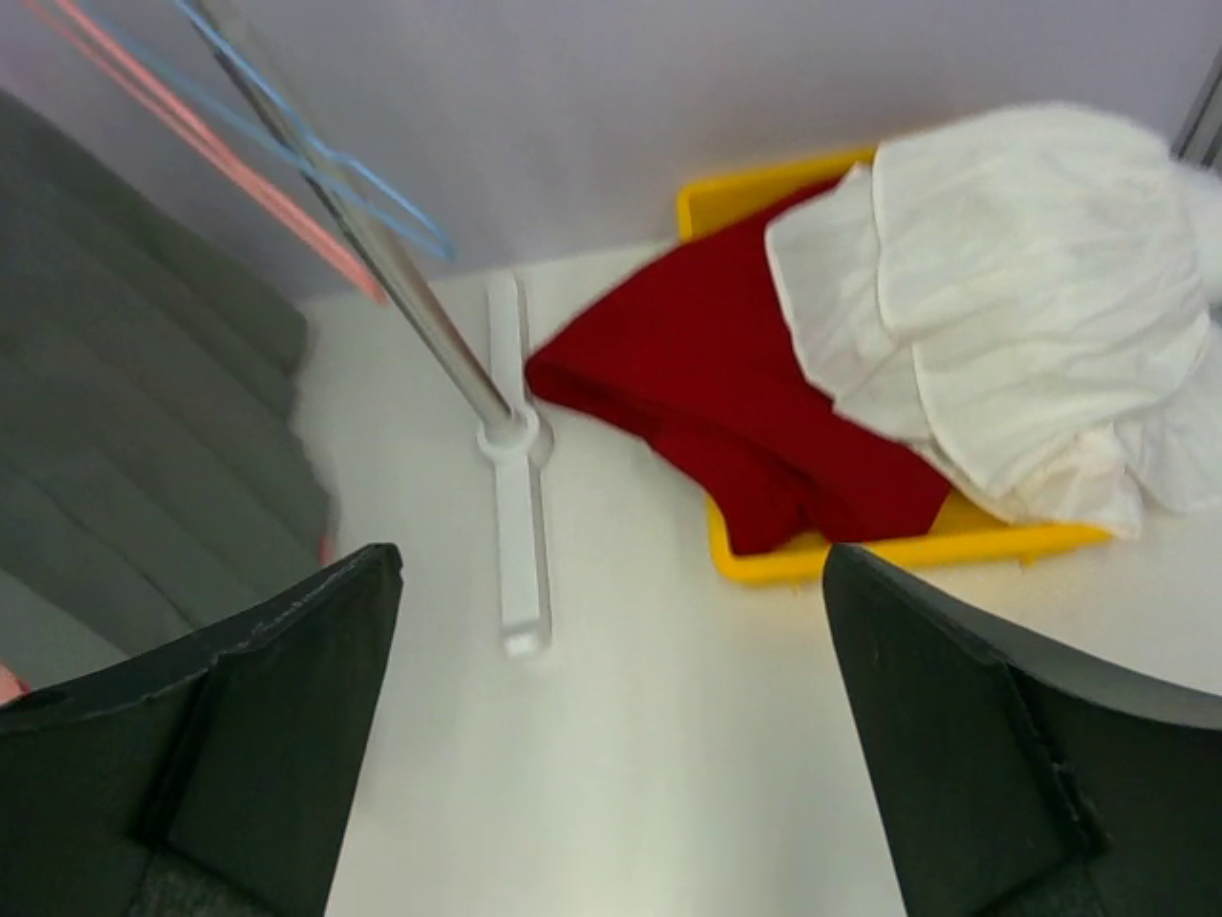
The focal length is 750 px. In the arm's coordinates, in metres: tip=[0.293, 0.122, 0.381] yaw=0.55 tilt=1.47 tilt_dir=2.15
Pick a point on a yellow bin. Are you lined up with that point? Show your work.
Yellow bin: pixel (965, 535)
Going straight down, the gripper lands at: (765, 830)
Gap right in the picture ≈ 0.140 m
Gap up in the picture ≈ 0.145 m
Picture right, in the arm's axes = (cos(yaw), sin(yaw)) = (cos(0.55), sin(0.55)) = (0.853, 0.523)
Picture up, in the arm's axes = (-sin(yaw), cos(yaw)) = (-0.523, 0.853)
Move = gap right × picture right + gap up × picture up = 0.140 × (0.853, 0.523) + 0.145 × (-0.523, 0.853) = (0.044, 0.197) m
New position = tip + move = (0.293, 0.122) + (0.044, 0.197) = (0.337, 0.319) m
Distance to move = √(0.044² + 0.197²) = 0.202 m
Lined up (within 0.02 m)? 0.202 ≥ 0.02, so no
